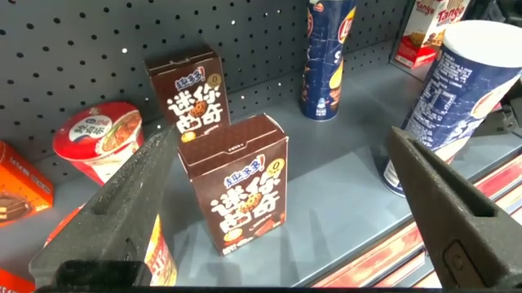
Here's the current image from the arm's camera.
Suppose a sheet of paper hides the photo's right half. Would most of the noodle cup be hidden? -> no
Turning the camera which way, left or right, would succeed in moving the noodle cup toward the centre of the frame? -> left
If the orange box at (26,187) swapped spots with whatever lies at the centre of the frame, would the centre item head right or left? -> left
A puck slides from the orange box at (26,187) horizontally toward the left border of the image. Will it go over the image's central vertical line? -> no
